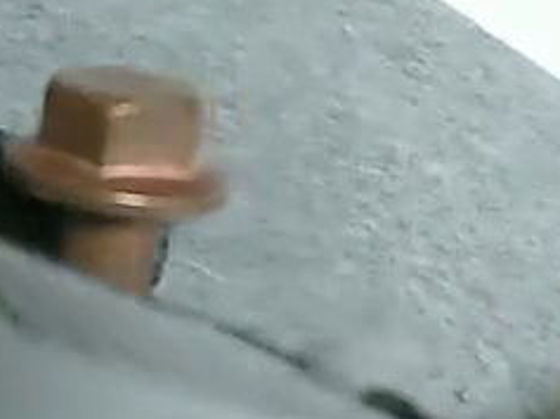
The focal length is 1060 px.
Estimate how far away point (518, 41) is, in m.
0.471
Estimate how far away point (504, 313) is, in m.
0.334
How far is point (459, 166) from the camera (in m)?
0.388
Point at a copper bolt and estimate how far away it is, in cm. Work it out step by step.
Pixel: (114, 152)
Opposite edges: (67, 226), (183, 83)
Size in the image = √((183 - 67)² + (226 - 83)²) = 184 px
Real size ≈ 1.7 cm
Depth = focal length · real size / size in the image = 1060 · 1.7 / 184 = 9.8 cm
